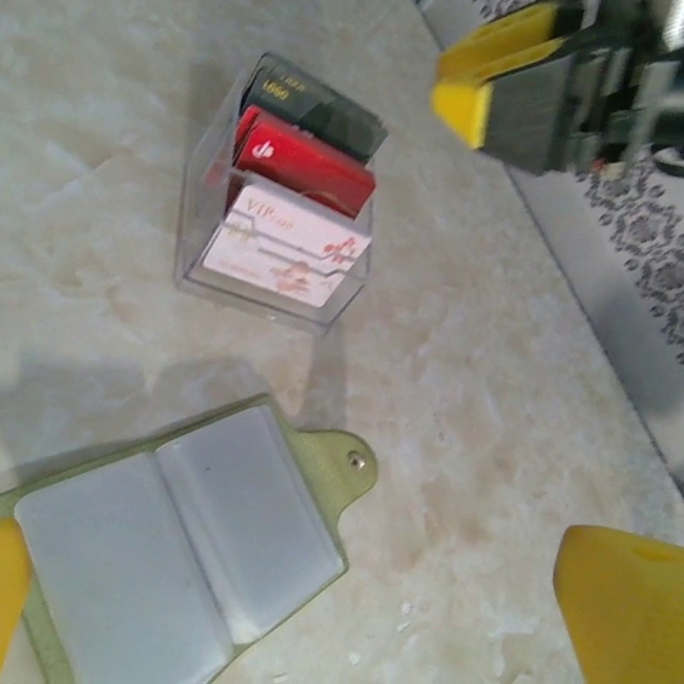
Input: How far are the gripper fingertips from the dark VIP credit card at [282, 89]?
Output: ~29 cm
